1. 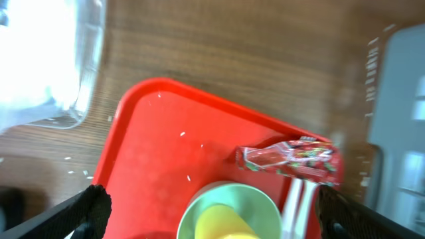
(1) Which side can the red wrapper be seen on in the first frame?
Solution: right
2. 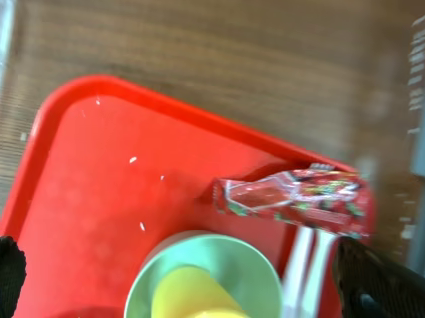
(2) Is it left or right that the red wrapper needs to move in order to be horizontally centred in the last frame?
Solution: left
